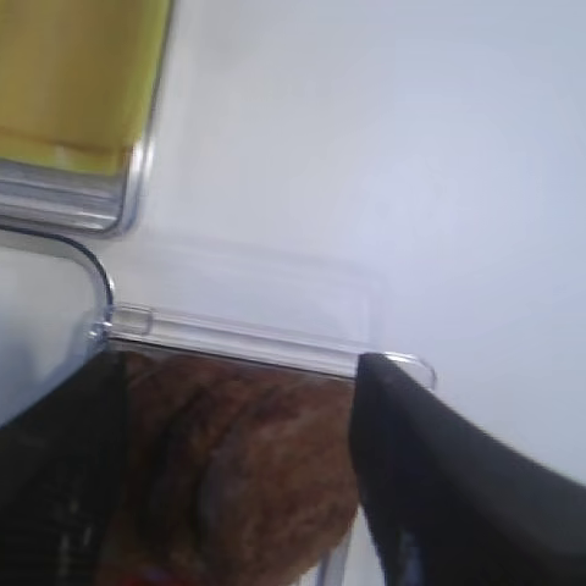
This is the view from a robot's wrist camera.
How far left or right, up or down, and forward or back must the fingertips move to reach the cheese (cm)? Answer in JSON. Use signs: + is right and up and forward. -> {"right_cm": -7.3, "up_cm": 5.2, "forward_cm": 13.6}
